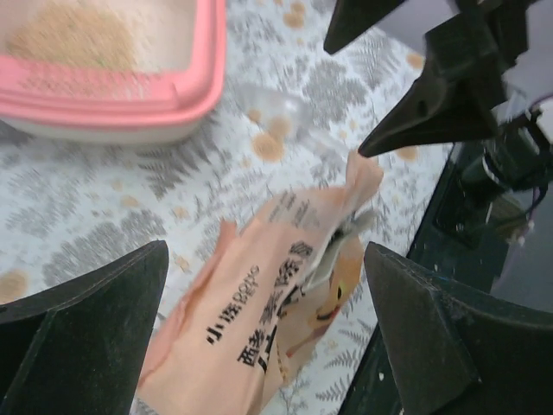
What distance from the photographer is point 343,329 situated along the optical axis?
388 millimetres

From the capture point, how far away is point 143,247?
13.5 cm

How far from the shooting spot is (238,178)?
0.441m

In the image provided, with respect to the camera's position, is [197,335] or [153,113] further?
[153,113]

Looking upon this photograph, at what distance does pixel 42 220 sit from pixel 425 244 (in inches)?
18.65

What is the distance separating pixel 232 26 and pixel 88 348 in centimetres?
58.2

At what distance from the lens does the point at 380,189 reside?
0.483m

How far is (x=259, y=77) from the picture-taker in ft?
1.716

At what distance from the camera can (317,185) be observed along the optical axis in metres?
0.463

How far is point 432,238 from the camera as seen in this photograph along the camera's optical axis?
1.539 feet

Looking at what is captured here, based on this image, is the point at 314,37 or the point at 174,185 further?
the point at 314,37

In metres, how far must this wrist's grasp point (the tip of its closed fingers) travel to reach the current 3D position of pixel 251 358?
0.096

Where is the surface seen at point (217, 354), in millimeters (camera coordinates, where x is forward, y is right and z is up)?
(212, -33, -90)

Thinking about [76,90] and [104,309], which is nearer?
[104,309]

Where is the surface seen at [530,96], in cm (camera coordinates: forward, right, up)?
(65.0, 50.6, 22.2)

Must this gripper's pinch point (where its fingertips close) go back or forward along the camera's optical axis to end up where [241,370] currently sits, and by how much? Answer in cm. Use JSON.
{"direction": "forward", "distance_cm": 5.6}

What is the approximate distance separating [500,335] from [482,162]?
47.9 centimetres

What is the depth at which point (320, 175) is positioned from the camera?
0.471 meters

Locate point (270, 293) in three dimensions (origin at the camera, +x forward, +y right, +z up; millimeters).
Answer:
(238, 1, -58)

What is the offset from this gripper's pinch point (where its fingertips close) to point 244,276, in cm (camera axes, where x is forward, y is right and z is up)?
(10.7, -1.7, -3.1)

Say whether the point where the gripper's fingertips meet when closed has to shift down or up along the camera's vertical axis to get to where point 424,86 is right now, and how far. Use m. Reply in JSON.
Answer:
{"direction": "up", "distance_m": 0.077}

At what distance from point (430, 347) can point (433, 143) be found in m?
0.154

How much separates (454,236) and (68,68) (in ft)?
1.718

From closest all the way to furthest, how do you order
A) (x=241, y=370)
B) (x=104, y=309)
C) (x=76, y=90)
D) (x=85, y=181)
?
(x=104, y=309) → (x=241, y=370) → (x=76, y=90) → (x=85, y=181)

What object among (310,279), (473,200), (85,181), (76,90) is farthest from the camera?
(473,200)

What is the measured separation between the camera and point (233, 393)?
198 millimetres

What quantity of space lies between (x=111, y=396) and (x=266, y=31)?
59.4 centimetres
